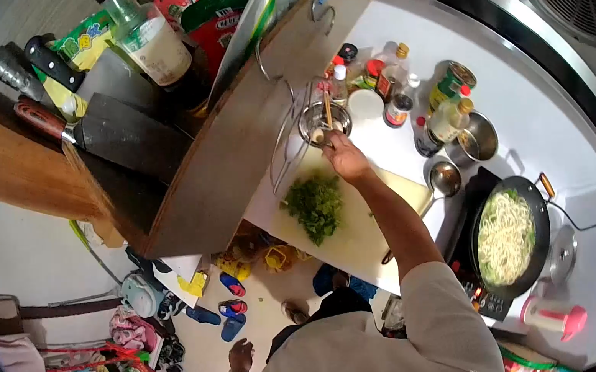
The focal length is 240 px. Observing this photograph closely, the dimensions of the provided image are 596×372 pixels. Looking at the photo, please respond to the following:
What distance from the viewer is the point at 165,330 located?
4.163 feet

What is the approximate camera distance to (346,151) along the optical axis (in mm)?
551

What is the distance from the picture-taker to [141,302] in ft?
4.087

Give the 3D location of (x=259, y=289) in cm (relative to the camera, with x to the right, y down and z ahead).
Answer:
(-24.0, 64.1, 134.8)

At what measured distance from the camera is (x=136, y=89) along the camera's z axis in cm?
27.4

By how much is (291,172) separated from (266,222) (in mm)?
164

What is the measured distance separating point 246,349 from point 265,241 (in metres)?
0.729

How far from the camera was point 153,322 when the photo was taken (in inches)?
49.89

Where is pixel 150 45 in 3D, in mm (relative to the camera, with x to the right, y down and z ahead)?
(-158, -146, 180)

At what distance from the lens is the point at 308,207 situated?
624mm

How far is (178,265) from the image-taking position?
107.3cm

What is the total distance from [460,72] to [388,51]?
22.3 centimetres

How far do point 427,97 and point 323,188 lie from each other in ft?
1.525

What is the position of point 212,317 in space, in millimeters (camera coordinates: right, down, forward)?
(-598, 922, 1374)

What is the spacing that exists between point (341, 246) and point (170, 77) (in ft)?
1.855

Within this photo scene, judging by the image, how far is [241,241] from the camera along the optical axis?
44.75 inches

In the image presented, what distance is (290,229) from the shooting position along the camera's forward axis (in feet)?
2.143

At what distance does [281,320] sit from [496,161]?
137.0 centimetres
